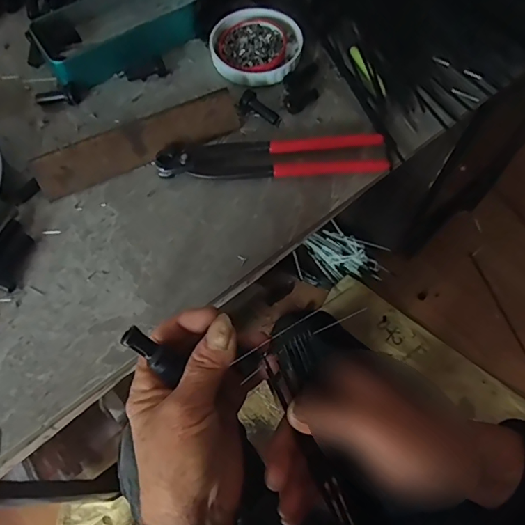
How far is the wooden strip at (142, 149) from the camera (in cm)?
39.9
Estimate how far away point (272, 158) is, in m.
0.391
